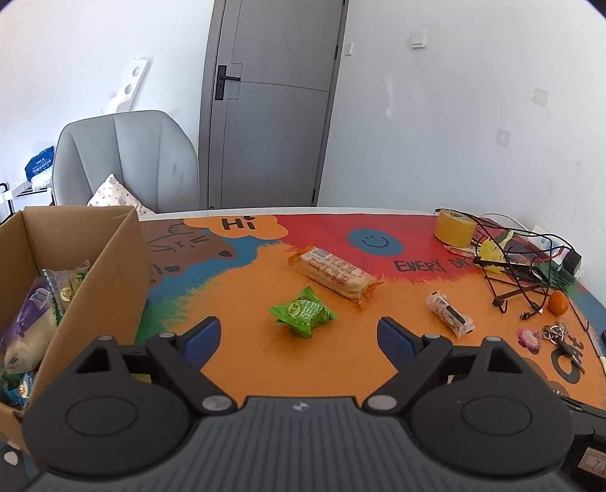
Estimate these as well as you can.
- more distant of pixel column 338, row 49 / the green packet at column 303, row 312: Pixel column 338, row 49.
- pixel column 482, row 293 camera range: 35.0 cm.
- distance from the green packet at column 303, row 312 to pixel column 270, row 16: 186.7 cm.
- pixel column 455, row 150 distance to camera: 86.4 cm.
